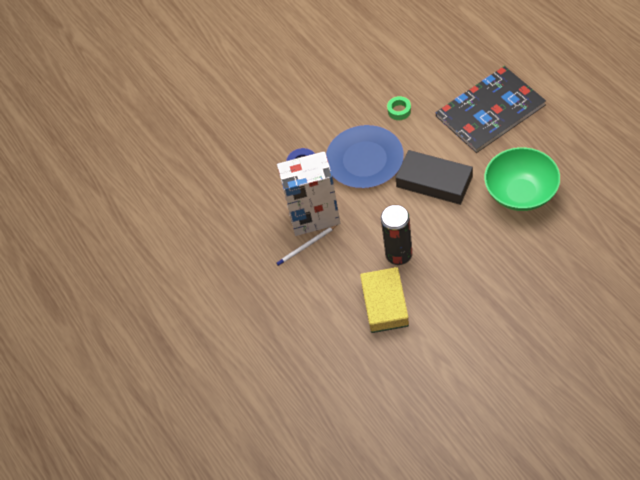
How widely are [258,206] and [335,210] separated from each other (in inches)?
7.04

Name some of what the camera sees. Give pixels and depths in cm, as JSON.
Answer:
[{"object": "box", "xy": [309, 193], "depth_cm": 211.2}, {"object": "can", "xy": [396, 235], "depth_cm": 206.1}]

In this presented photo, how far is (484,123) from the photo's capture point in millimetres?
2297

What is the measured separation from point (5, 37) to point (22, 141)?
1.071ft

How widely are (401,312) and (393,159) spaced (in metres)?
0.371

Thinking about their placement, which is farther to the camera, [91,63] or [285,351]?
[91,63]

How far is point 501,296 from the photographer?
2.091m

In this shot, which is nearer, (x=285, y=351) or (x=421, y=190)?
(x=285, y=351)

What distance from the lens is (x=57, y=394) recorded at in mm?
2086

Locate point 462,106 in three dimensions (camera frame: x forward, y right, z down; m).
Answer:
(2.327, 0.296, -0.277)

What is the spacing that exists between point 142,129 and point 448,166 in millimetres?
671

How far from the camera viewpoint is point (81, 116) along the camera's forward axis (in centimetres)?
245.2

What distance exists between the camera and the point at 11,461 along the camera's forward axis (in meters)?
2.022

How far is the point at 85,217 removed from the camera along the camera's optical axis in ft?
7.551

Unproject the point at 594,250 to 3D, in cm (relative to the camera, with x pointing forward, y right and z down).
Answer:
(212.1, 51.9, 2.0)

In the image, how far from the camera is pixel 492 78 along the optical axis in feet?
7.739

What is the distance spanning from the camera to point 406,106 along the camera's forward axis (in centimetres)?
233.9
